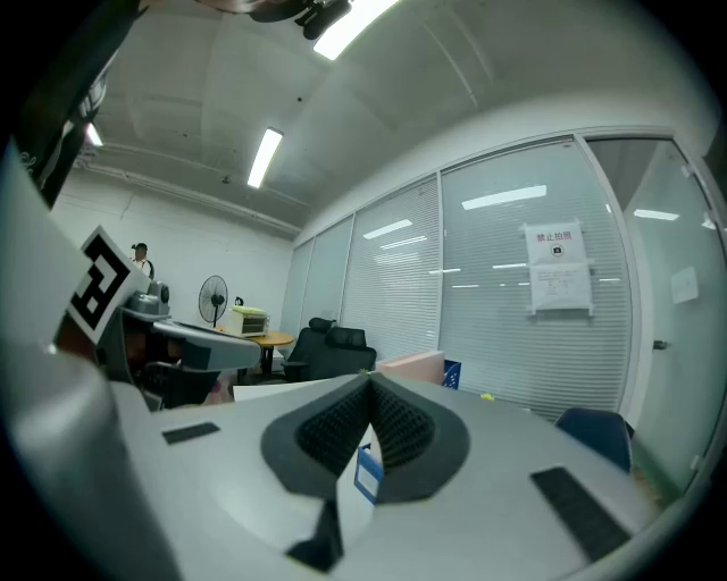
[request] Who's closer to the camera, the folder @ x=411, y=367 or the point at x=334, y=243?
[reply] Looks like the folder @ x=411, y=367.
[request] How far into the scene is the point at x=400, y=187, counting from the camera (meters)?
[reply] Somewhere near 1.49 metres.
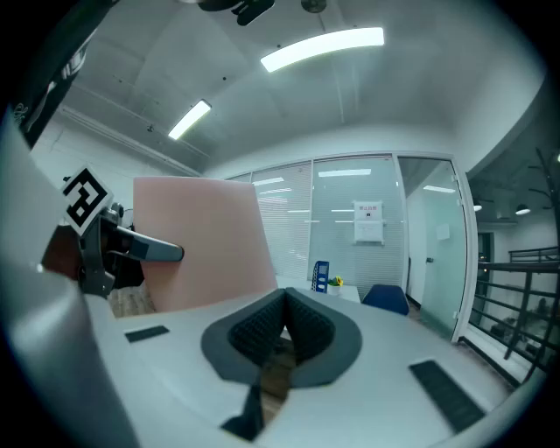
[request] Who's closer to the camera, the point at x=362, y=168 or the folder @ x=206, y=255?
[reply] Looks like the folder @ x=206, y=255.
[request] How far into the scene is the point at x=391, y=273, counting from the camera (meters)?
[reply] Somewhere near 1.13 metres.
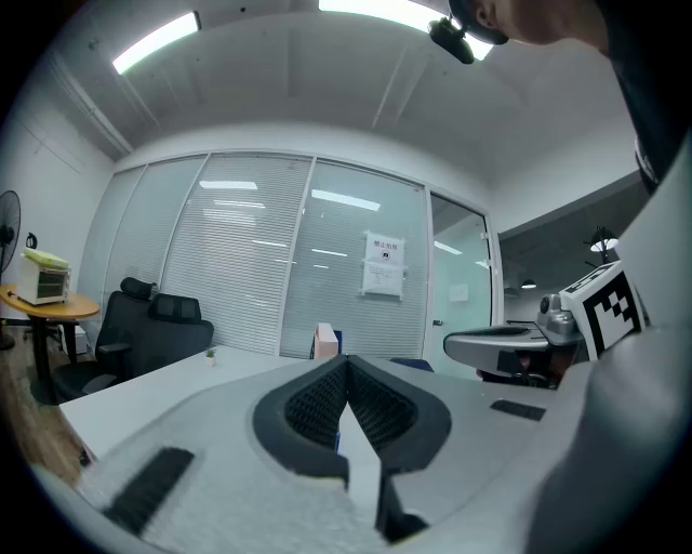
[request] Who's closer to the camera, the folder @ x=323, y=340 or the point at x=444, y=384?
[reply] Looks like the point at x=444, y=384.
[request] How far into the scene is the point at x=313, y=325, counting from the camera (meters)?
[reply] Somewhere near 1.06 metres.
